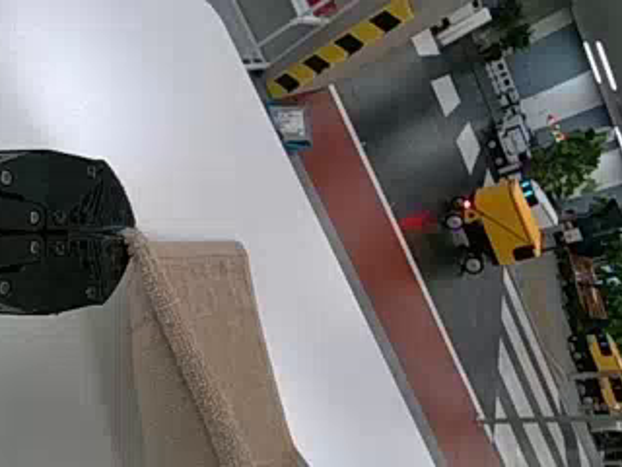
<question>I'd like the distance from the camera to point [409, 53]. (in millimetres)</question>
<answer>5746 millimetres</answer>
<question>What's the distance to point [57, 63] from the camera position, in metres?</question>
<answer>0.341 metres</answer>
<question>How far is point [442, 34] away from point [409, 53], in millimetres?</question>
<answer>3178 millimetres</answer>
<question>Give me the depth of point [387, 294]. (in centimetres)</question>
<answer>288.2 centimetres</answer>
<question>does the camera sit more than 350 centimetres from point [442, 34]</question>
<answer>yes</answer>
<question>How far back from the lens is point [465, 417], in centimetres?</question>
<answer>338.4 centimetres</answer>
